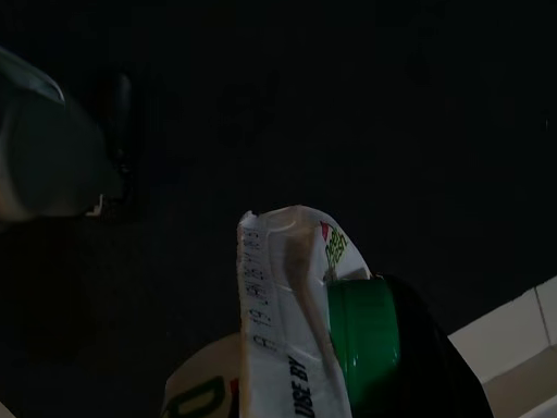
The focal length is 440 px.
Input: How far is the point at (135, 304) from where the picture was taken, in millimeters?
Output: 639
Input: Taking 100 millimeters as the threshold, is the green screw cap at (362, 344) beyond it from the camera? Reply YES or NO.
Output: NO
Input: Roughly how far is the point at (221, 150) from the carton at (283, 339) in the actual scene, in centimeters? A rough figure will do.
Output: 57
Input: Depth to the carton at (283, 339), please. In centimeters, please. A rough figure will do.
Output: 6
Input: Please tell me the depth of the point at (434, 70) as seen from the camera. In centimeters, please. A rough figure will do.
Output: 63
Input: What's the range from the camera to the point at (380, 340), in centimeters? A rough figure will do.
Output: 7
